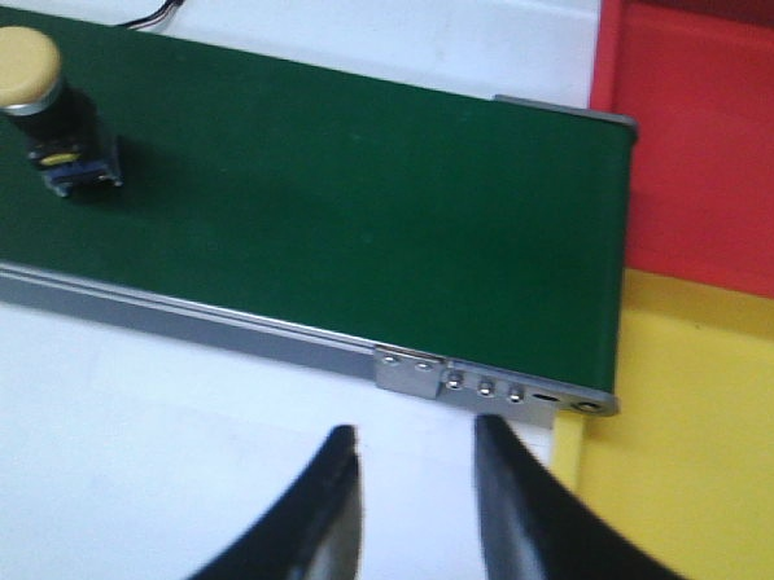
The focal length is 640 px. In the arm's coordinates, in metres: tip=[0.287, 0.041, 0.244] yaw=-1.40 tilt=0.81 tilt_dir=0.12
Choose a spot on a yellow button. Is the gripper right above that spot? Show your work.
Yellow button: at (30, 57)
Where the gripper would land: (405, 555)
Offset right in the image ≈ -0.149 m
Offset up in the image ≈ 0.175 m
Image right, in the arm's axes = (cos(yaw), sin(yaw)) = (cos(-1.40), sin(-1.40)) = (0.170, -0.985)
Image up, in the arm's axes = (-sin(yaw), cos(yaw)) = (0.985, 0.170)
Move = offset right × image right + offset up × image up = -0.149 × (0.170, -0.985) + 0.175 × (0.985, 0.170) = (0.147, 0.177) m
Goal = tip + move = (0.287, 0.041) + (0.147, 0.177) = (0.434, 0.218) m
Distance to move = √(0.147² + 0.177²) = 0.230 m
Lined up (within 0.02 m)? 0.230 ≥ 0.02, so no
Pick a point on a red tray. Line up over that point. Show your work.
Red tray: at (724, 83)
Where the gripper would land: (405, 555)
Offset right in the image ≈ 0.221 m
Offset up in the image ≈ 0.298 m
Image right, in the arm's axes = (cos(yaw), sin(yaw)) = (cos(-1.40), sin(-1.40)) = (0.170, -0.985)
Image up, in the arm's axes = (-sin(yaw), cos(yaw)) = (0.985, 0.170)
Move = offset right × image right + offset up × image up = 0.221 × (0.170, -0.985) + 0.298 × (0.985, 0.170) = (0.331, -0.167) m
Goal = tip + move = (0.287, 0.041) + (0.331, -0.167) = (0.618, -0.126) m
Distance to move = √(0.331² + (-0.167)²) = 0.371 m
Lined up already (within 0.02 m)? 0.371 ≥ 0.02, so no
